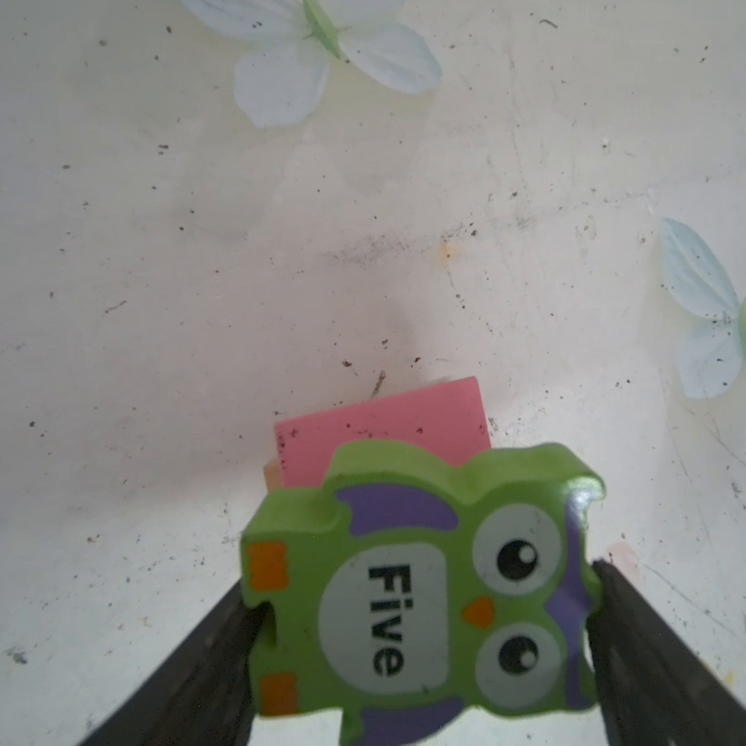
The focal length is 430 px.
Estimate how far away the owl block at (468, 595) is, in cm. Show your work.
Physical size ≈ 6.8 cm
Edges: (242, 590), (599, 598)
Size in pixels = √((599 − 242)² + (598 − 590)²) = 357 px
Depth = focal length × physical size / size in pixels = 430 × 6.8 / 357 = 8.2 cm
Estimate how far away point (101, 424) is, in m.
0.144
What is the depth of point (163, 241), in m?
0.157
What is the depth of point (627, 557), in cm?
18.4
